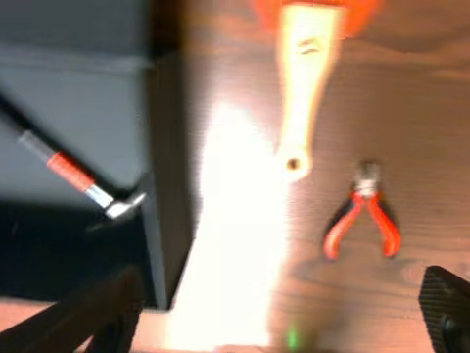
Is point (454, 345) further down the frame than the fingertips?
yes

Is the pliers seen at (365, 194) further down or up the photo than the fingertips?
up

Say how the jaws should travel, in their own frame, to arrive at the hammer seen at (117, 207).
left: 5.7 inches; down: 2.8 inches; forward: 6.8 inches

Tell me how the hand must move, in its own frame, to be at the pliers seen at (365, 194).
right: 2.9 inches; down: 2.3 inches; forward: 6.8 inches

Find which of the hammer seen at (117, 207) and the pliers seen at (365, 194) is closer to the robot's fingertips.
the pliers

